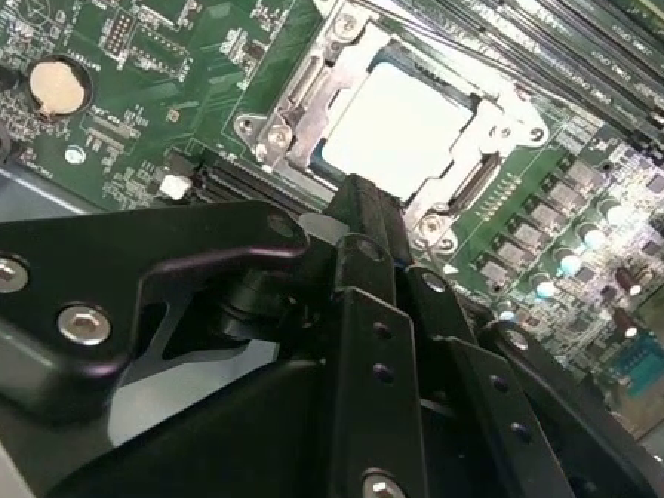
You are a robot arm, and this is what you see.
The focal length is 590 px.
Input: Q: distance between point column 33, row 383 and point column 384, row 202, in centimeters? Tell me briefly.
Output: Approximately 10.8 centimetres.
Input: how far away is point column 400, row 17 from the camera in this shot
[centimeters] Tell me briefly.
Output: Roughly 19.2 centimetres.
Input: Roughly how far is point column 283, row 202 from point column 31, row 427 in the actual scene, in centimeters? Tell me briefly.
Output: Roughly 17.1 centimetres.
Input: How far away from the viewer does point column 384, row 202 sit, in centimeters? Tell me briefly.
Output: Point column 384, row 202 sits about 15.8 centimetres away.
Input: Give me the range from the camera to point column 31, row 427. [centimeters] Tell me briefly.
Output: Close to 6.7 centimetres.
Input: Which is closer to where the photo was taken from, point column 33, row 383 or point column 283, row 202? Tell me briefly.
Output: That would be point column 33, row 383.
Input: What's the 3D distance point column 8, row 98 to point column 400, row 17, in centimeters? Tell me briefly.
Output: Close to 15.2 centimetres.
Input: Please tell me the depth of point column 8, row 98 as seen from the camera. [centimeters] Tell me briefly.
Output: Point column 8, row 98 sits about 22.3 centimetres away.
